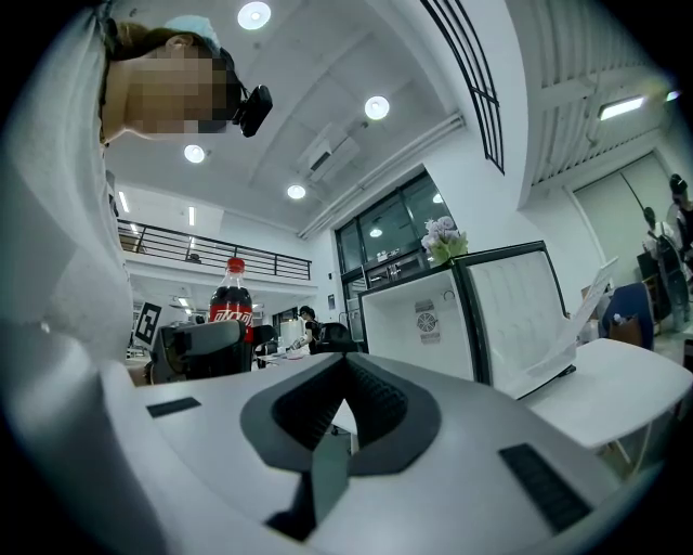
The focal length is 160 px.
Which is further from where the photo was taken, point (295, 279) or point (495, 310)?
point (295, 279)

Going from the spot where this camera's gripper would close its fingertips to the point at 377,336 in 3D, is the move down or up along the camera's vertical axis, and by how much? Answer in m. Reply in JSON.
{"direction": "down", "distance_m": 0.228}

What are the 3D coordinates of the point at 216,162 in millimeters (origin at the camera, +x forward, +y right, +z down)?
(3310, -3685, -3095)

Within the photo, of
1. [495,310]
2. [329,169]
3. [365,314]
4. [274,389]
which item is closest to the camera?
[274,389]

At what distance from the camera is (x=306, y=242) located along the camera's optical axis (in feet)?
20.722

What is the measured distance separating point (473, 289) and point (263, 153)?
5.229 m

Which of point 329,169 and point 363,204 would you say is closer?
point 329,169

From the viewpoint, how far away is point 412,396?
0.054 meters

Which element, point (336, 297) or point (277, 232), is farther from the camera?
point (277, 232)

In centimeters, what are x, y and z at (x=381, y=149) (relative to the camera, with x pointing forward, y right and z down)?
(384.7, 94.7, -341.3)

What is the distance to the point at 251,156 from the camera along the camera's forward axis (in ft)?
11.571

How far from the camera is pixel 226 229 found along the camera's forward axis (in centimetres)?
427.6

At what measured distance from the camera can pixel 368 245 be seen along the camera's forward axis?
15.796 ft

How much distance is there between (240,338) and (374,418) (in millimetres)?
166

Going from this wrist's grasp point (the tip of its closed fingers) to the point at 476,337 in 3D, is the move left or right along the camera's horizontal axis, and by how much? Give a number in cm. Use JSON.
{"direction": "right", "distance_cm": 34.3}

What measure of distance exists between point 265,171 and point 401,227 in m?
4.196

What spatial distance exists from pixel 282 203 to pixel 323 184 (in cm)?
160.1

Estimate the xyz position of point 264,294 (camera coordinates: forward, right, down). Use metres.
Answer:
(4.887, -2.651, 0.704)

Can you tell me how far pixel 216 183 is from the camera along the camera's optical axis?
3.831 meters

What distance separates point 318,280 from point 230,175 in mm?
4410

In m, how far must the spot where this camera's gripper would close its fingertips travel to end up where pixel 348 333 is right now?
1.270

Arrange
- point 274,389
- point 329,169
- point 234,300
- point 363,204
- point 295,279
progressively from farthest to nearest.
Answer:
point 295,279 > point 363,204 > point 329,169 > point 234,300 > point 274,389

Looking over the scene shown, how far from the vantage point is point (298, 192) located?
453.4cm

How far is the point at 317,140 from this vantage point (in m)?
3.323

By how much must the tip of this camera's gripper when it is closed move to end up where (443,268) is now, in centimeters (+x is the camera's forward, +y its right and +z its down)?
(37.2, 31.4, -6.6)

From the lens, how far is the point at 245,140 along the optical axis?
3071 millimetres

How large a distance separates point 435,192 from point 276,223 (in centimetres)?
509.7
